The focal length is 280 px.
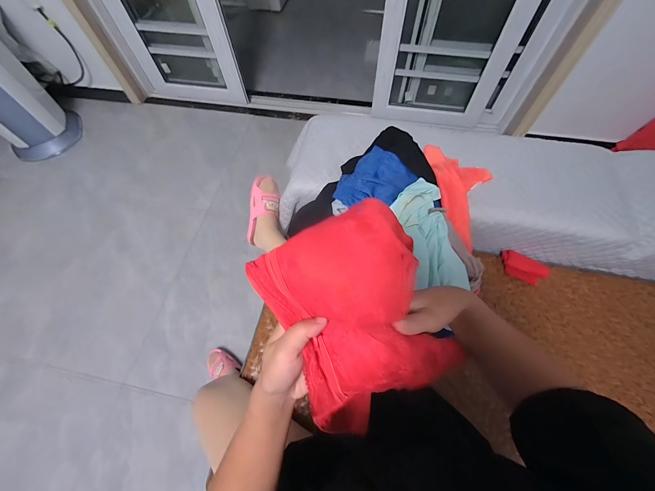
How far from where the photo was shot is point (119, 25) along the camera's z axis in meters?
1.65

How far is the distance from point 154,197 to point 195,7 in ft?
3.33

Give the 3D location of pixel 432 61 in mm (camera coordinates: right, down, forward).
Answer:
(537, -942, 1415)

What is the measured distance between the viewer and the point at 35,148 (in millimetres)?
1769

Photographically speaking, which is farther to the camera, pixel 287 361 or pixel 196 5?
pixel 196 5

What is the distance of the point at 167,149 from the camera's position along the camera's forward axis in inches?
73.26

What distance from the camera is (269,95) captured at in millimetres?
1875

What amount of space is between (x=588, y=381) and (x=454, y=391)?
0.33 metres

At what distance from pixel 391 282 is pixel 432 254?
437 millimetres

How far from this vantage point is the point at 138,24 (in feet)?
5.18

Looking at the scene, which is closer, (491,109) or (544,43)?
(544,43)

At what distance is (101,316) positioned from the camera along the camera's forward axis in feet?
3.92

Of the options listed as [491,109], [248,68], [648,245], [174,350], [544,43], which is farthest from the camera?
[248,68]

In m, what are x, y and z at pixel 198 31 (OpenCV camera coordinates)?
(-0.712, -1.184, 1.531)

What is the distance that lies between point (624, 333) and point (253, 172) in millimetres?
1608

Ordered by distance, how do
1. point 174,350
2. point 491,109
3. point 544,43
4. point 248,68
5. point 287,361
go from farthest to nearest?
point 248,68 > point 491,109 > point 544,43 > point 174,350 > point 287,361

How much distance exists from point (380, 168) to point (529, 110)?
1.31 meters

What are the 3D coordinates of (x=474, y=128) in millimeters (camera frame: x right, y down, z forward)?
(872, -697, 1642)

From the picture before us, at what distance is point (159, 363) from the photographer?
109.8 cm

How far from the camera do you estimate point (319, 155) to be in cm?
79.5

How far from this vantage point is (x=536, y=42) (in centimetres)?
125.0

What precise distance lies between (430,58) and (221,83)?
1.26 metres

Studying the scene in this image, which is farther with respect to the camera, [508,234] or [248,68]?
[248,68]
